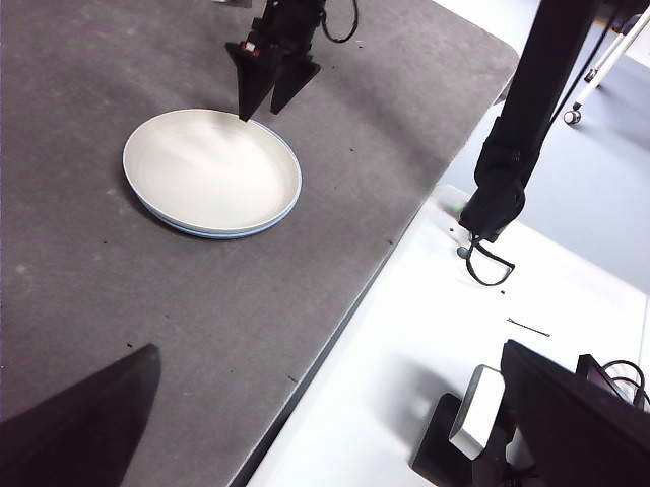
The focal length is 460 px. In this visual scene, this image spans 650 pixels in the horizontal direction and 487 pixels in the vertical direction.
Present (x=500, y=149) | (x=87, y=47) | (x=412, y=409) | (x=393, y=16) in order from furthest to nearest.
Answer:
(x=393, y=16), (x=87, y=47), (x=500, y=149), (x=412, y=409)

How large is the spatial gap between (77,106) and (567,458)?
25.93 inches

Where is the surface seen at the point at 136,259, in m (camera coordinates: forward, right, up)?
(0.490, -0.208, -0.016)

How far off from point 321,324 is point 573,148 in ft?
6.508

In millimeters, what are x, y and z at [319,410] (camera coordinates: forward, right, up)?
(447, -13, -161)

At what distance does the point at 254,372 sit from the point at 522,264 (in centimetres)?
37.8

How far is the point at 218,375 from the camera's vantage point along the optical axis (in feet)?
1.462

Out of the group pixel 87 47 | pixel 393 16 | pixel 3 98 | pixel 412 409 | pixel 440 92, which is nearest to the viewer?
pixel 412 409

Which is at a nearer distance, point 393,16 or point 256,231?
point 256,231

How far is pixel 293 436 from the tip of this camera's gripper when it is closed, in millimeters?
342

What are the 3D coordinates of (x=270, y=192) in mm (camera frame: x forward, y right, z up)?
(578, -78, 65)

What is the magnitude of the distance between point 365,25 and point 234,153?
43.3 cm

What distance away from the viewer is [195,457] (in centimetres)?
40.4

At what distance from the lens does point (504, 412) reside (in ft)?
1.280

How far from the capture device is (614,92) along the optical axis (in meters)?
2.446

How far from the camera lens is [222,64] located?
70.5cm

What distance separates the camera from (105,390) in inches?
3.79

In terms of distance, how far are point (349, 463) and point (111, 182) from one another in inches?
15.83

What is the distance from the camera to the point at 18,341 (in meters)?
0.418

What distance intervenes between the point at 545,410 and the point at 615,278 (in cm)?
64.1

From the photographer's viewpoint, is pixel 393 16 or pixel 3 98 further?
pixel 393 16

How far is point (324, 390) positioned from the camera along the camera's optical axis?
1.509ft

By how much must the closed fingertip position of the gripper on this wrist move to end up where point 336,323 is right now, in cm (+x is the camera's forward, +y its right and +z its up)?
(38.4, 0.4, -5.8)

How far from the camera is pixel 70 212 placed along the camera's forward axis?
0.502 meters

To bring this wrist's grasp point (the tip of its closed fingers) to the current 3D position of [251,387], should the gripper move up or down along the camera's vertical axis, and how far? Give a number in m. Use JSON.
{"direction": "down", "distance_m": 0.109}

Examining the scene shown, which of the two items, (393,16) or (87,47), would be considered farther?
(393,16)

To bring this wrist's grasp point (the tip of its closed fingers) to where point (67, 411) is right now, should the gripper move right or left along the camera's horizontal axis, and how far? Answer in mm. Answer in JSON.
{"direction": "left", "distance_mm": 51}
